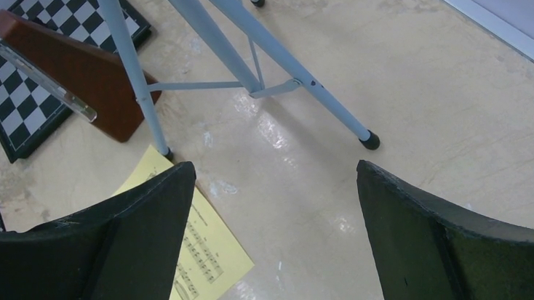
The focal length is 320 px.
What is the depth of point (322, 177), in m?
0.388
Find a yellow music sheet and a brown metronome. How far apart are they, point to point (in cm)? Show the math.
Yellow music sheet: at (215, 263), depth ≈ 39.1 cm
Brown metronome: at (78, 71), depth ≈ 37.6 cm
Offset across the image ≈ 28.6 cm
Depth offset = 39.1 − 37.6 = 1.5 cm
Distance = √(offset across the image² + depth offset²) = √(28.6² + 1.5²) = 28.6 cm
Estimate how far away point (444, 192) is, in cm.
34.8
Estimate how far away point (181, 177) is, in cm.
12.9
